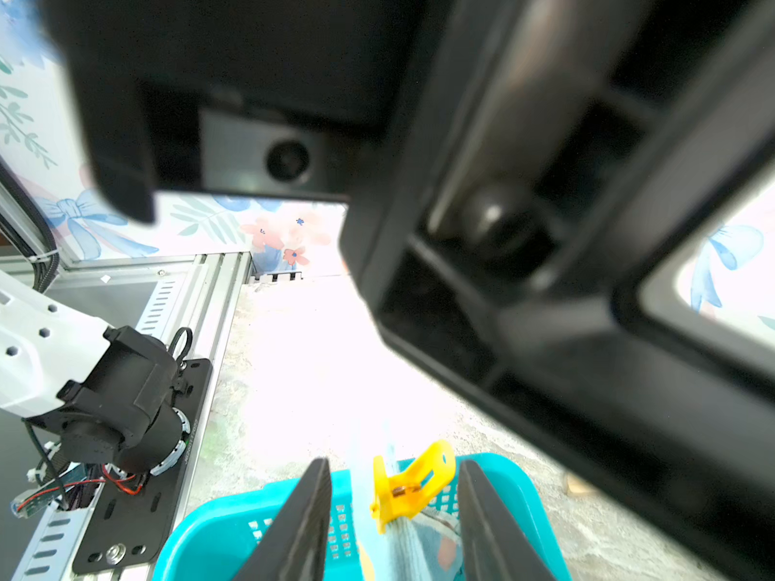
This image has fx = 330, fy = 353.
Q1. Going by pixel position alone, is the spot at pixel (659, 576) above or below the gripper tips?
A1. below

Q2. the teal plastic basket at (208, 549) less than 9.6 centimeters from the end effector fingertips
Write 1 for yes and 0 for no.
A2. 0

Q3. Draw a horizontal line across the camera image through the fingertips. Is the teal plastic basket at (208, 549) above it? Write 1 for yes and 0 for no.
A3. 0

